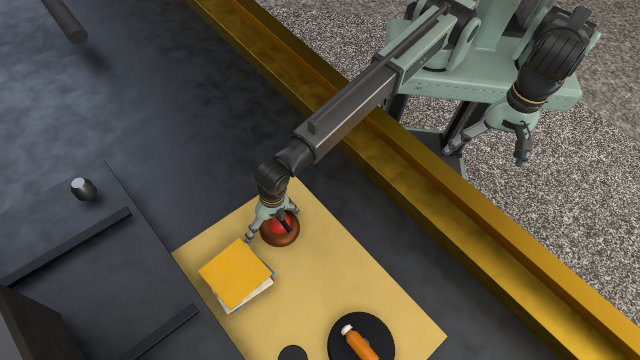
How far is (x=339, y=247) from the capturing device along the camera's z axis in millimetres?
1046

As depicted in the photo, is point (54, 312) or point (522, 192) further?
point (522, 192)

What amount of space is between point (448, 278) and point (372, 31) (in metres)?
2.204

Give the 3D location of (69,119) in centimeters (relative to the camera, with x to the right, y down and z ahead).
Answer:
(-77.0, -18.6, 120.2)

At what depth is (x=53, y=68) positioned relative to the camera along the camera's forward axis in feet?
4.286

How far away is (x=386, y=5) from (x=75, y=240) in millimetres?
2740

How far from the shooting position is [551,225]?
81.33 inches

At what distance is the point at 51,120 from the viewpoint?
1195 millimetres

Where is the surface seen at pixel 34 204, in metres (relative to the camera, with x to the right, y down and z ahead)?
(-0.717, 0.062, 0.983)

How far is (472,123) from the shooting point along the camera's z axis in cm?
172.4

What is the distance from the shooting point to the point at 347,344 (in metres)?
0.903

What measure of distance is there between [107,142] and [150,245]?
413mm

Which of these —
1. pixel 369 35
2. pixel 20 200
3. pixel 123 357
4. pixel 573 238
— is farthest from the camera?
pixel 369 35

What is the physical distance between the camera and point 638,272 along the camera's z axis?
1962 millimetres

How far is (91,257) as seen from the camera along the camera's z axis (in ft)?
3.030

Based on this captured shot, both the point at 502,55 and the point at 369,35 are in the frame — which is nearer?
the point at 502,55

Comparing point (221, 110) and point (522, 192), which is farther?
point (522, 192)

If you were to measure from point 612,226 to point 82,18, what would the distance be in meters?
2.664

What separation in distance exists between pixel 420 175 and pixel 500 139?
148.5 centimetres

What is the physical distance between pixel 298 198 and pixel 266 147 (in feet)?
0.673

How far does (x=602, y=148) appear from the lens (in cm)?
237.9

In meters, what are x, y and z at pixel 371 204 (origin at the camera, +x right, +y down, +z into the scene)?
(0.148, 0.071, 1.128)

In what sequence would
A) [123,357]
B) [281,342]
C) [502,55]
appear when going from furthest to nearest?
1. [502,55]
2. [281,342]
3. [123,357]
